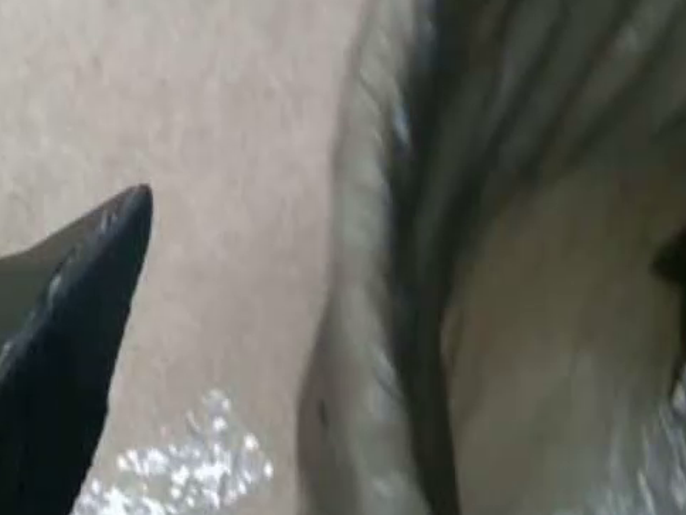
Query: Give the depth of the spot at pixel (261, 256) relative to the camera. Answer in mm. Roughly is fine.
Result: Roughly 393 mm from the viewpoint.
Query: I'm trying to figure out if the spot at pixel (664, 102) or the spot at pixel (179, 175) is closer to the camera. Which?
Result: It's the spot at pixel (664, 102).
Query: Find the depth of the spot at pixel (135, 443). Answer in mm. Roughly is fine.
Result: 351 mm, roughly.
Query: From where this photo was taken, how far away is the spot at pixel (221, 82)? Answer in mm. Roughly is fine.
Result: Somewhere near 443 mm.
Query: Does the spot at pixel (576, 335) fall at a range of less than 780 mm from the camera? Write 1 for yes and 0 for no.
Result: 1
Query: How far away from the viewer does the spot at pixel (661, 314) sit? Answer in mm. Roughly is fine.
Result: The spot at pixel (661, 314) sits about 339 mm away.
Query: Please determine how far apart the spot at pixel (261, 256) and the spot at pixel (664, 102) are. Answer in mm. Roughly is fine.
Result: 224 mm or so.
